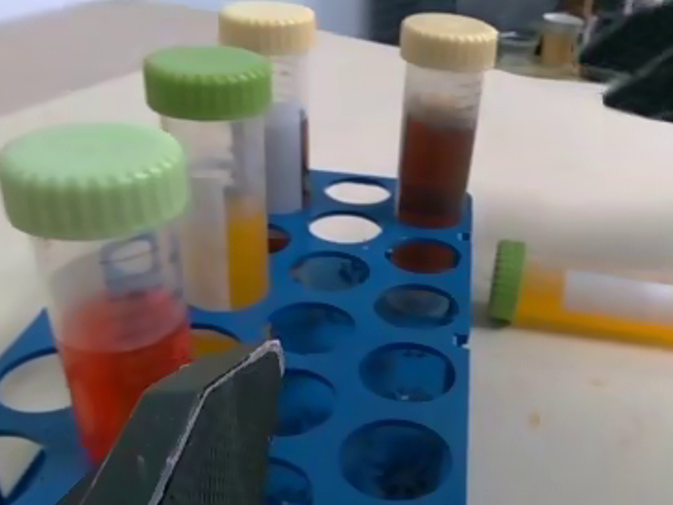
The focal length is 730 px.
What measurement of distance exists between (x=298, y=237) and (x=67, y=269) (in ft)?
0.435

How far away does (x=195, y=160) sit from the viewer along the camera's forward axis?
0.686 feet

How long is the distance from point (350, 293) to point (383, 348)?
0.032 m

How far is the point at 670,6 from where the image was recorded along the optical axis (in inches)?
12.48

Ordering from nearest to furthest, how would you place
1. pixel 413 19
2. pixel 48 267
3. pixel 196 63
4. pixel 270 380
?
1. pixel 270 380
2. pixel 48 267
3. pixel 196 63
4. pixel 413 19

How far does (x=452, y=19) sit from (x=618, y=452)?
16.4cm

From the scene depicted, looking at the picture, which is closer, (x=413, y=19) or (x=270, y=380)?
(x=270, y=380)

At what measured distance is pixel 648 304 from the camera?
0.937 ft

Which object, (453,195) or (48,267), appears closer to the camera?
(48,267)

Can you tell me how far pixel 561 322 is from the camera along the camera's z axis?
296mm

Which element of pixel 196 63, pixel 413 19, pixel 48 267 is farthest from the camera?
pixel 413 19

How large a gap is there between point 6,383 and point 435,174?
0.158 m

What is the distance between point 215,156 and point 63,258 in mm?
69

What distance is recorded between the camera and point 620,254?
14.17 inches

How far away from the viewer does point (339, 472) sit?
0.558 ft

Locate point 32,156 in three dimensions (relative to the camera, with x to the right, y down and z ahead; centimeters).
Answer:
(-5.7, -1.8, 14.7)

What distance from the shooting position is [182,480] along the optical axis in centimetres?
6.9

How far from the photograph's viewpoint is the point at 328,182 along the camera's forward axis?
0.322 metres

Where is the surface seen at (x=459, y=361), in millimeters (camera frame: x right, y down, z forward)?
(36, 32, 210)

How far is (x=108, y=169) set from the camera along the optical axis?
143mm

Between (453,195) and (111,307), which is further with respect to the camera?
(453,195)

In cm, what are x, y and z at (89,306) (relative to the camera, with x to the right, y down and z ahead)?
(-4.9, 1.1, 15.5)
